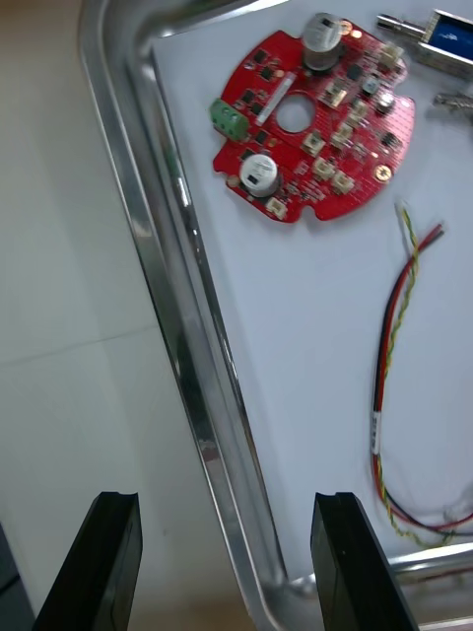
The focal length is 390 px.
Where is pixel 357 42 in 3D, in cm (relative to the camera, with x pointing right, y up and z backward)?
(5.9, 12.4, -17.5)

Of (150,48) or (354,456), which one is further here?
(354,456)

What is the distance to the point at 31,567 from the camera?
245 mm

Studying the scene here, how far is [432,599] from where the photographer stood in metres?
0.205

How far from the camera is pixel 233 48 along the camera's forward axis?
0.613ft

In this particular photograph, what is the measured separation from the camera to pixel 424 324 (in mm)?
200

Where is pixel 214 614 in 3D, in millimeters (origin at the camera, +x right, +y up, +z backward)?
(-9, -186, -239)

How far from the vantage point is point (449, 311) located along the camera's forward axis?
7.77 inches

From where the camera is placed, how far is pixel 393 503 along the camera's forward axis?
8.55 inches

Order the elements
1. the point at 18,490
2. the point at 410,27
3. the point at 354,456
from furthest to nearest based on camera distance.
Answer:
the point at 18,490 > the point at 354,456 > the point at 410,27

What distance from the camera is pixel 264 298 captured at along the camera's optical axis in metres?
0.204

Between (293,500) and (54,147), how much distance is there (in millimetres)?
234

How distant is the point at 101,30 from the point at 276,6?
8.3 cm

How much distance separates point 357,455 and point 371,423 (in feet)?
0.065

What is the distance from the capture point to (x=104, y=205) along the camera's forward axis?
8.17 inches

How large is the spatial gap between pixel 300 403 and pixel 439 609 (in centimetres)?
13.1

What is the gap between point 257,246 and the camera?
7.89 inches

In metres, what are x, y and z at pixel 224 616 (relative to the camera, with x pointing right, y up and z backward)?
(-0.002, -0.187, -0.239)

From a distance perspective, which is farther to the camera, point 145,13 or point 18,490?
point 18,490

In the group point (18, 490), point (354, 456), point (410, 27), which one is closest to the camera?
point (410, 27)

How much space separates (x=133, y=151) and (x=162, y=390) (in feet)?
0.413
